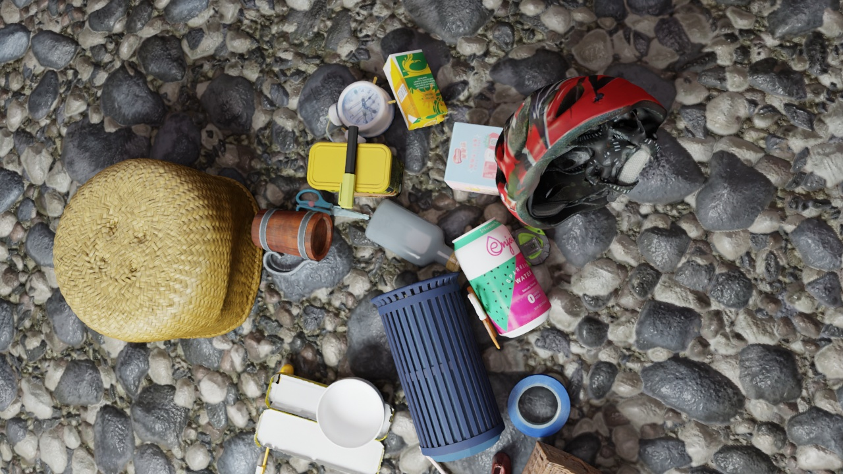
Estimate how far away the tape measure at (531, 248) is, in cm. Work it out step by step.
Edges: (524, 227), (543, 262)
Real span across the line of sight ≈ 6.2 cm
Apparent span = √((543 - 524)² + (262 - 227)²) = 40 px
Focal length ≈ 600 px
Distance from the camera = focal length · real span / apparent span = 600 · 6.2 / 40 = 93.0 cm
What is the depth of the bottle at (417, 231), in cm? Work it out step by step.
Edges: (370, 217), (458, 265)
Real span across the line of sight ≈ 15.9 cm
Apparent span = √((458 - 370)² + (265 - 217)²) = 100 px
Distance from the camera = focal length · real span / apparent span = 600 · 15.9 / 100 = 95.4 cm
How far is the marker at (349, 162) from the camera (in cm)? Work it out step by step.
Edges: (354, 125), (345, 208)
Real span across the line of sight ≈ 12.6 cm
Apparent span = √((354 - 345)² + (208 - 125)²) = 83 px
Distance from the camera = focal length · real span / apparent span = 600 · 12.6 / 83 = 91.1 cm
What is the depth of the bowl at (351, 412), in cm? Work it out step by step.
Edges: (351, 377), (351, 448)
Real span across the line of sight ≈ 10.9 cm
Apparent span = 448 - 377 = 71 px
Distance from the camera = focal length · real span / apparent span = 600 · 10.9 / 71 = 92.1 cm
